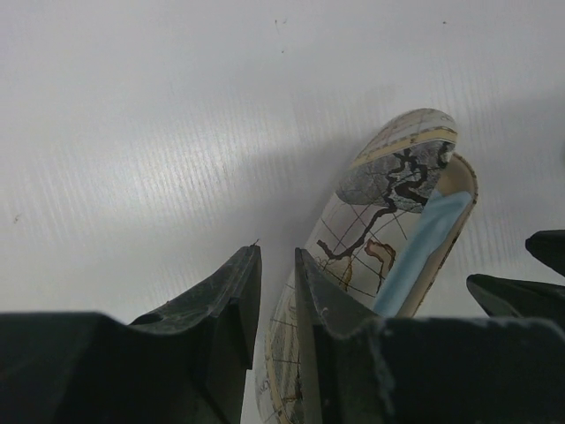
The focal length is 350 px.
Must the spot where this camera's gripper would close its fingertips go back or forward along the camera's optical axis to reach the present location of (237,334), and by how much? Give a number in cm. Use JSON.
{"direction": "back", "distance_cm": 5.3}

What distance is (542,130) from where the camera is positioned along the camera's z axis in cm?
19.9

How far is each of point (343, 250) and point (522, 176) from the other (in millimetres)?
134

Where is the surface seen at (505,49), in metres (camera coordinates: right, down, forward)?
(0.122, -0.095, 0.192)

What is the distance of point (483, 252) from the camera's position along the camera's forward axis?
8.25 inches

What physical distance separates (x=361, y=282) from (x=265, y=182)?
87 millimetres

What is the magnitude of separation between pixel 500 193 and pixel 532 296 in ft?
0.296

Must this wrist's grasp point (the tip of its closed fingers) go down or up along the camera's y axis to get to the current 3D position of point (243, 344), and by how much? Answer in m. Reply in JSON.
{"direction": "down", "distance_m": 0.024}

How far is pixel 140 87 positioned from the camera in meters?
0.187

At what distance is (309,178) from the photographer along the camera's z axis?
7.83 inches

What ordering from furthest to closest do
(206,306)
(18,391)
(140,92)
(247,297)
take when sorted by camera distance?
1. (140,92)
2. (247,297)
3. (206,306)
4. (18,391)

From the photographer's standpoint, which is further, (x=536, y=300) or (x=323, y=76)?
(x=323, y=76)

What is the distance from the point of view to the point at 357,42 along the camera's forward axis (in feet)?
0.623

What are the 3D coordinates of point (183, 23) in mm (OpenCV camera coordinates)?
(-57, -104, 184)

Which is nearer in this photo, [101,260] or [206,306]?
[206,306]

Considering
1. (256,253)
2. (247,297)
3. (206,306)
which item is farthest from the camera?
(256,253)

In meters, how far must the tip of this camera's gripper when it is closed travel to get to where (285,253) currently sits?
0.054

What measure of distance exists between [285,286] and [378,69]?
13.3cm

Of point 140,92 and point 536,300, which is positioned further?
point 140,92

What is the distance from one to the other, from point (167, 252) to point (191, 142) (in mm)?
64

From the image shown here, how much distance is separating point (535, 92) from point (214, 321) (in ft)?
0.726

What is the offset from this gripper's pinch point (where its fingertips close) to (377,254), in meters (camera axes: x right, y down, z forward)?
(0.040, -0.001, -0.013)

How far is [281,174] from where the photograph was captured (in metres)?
0.198

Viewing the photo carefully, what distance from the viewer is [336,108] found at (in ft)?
0.637

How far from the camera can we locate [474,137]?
19.9cm

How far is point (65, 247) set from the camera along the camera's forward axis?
19.5 centimetres

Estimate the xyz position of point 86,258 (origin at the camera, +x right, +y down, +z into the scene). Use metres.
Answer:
(-0.116, 0.024, 0.196)
